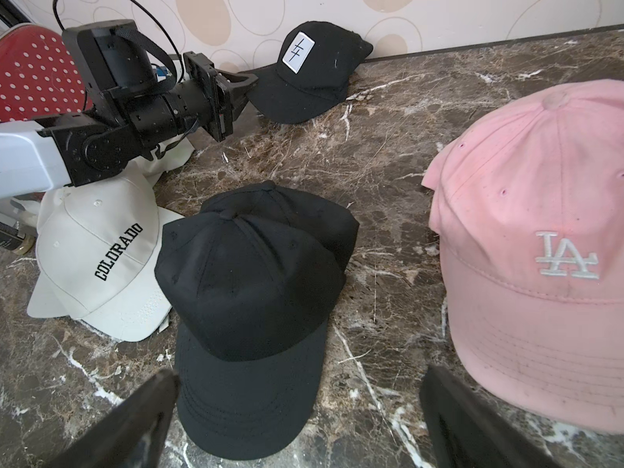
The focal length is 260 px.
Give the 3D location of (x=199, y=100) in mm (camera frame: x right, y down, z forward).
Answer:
(-157, -173, 356)

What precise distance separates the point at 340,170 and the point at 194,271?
23.3 cm

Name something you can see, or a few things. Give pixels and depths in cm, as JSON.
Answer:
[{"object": "pink cap", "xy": [559, 250], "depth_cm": 19.8}, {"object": "black patch cap", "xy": [309, 77], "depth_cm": 40.2}]

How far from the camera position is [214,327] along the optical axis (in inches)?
8.86

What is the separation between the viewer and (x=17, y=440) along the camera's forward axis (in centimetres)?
32.0

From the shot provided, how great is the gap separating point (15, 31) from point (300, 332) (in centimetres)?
67.4

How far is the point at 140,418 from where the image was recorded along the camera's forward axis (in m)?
0.072

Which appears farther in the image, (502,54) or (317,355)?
(502,54)

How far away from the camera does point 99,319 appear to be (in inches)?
13.60

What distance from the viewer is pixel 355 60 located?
0.419m

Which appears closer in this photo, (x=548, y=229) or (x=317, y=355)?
(x=548, y=229)

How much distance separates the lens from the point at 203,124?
377mm

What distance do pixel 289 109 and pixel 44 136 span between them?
0.996ft

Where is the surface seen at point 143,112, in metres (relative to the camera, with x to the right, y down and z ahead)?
(-0.206, -0.138, 0.309)

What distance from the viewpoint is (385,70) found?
43.0 centimetres

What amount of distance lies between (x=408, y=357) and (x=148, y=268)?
344 mm

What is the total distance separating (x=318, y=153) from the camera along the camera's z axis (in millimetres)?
394

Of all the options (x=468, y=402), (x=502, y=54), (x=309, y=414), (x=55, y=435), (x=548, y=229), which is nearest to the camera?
(x=468, y=402)
